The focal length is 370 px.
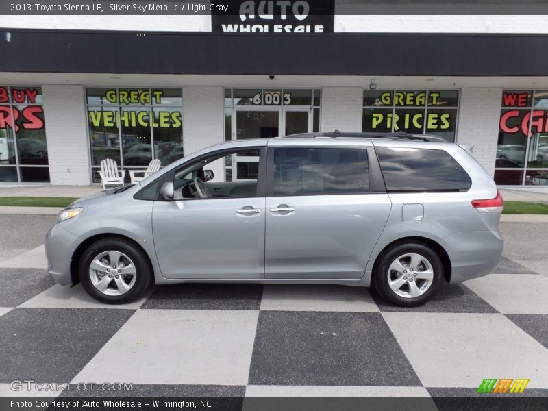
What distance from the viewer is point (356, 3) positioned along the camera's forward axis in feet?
39.1

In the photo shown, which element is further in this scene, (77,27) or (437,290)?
(77,27)

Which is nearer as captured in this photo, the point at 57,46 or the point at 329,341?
the point at 329,341

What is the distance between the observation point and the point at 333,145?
4039 mm

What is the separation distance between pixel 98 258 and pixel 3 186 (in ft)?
39.8

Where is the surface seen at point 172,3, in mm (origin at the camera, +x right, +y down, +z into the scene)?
(-3270, -6529, 11953)

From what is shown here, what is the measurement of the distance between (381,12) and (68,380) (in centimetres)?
1284

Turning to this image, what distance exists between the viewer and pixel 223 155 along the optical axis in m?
4.10

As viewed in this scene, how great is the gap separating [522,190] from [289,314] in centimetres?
1277

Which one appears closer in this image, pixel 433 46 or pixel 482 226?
pixel 482 226

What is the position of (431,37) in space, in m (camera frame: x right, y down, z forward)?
(4.10, -4.37, 9.59)

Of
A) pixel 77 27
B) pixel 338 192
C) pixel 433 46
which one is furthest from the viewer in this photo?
pixel 77 27

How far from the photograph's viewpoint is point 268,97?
487 inches

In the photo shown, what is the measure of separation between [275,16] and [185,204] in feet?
29.3

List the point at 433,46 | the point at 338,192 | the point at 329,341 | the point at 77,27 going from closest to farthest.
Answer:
the point at 329,341 < the point at 338,192 < the point at 433,46 < the point at 77,27

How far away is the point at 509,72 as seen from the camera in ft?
31.9

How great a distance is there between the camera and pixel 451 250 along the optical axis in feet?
12.7

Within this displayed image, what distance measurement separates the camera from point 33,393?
8.61 feet

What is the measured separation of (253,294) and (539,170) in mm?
13170

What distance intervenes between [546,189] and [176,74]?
13.0 metres

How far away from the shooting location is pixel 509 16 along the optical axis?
11820 millimetres

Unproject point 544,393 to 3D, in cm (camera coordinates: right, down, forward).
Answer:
(195, 135, 266)

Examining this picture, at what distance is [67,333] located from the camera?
3.43 metres
